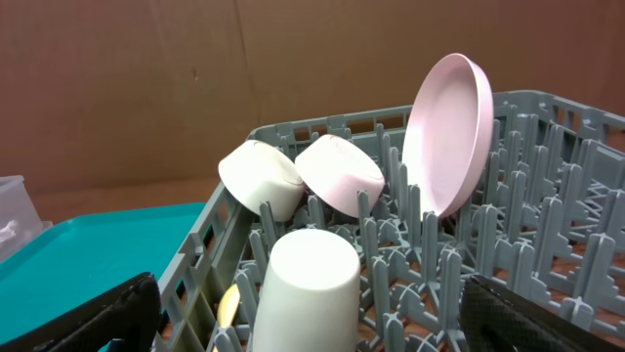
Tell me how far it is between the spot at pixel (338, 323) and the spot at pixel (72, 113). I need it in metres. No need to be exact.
0.70
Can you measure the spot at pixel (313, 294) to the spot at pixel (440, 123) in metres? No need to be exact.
0.29
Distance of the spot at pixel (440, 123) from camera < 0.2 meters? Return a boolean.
False
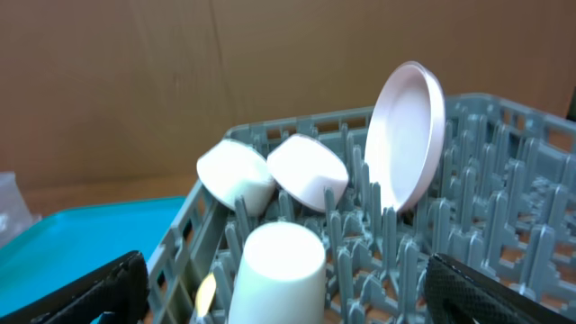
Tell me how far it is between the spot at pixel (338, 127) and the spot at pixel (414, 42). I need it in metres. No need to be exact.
0.20
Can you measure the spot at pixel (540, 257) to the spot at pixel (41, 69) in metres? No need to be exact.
0.83
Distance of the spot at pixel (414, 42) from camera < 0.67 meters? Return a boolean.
True
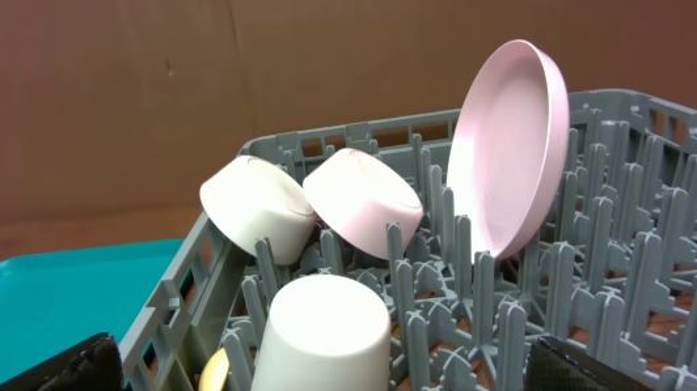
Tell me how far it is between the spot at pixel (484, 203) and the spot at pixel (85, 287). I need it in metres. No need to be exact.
0.45
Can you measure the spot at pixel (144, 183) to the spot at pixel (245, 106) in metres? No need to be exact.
0.21
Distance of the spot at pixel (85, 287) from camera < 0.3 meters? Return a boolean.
False
